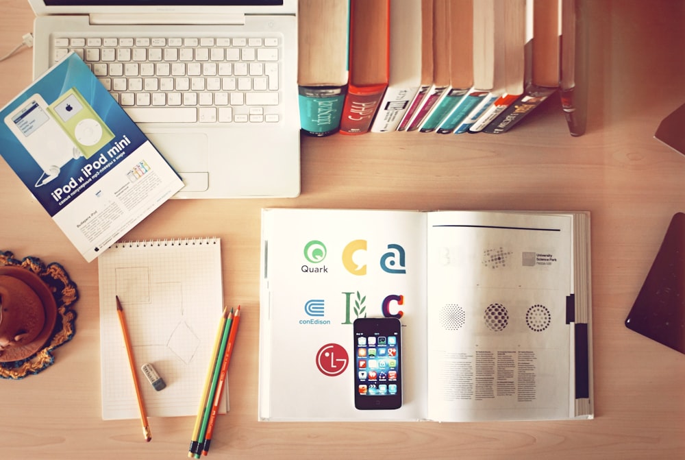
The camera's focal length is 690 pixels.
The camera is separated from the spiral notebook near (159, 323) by 84.8 centimeters.
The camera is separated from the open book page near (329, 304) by 84.4 centimeters.
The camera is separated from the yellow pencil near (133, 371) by 83.6 centimeters.
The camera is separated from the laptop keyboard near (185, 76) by 83.5 centimeters.
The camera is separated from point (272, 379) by 83.5 centimeters.
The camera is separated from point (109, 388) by 84.1 centimeters.
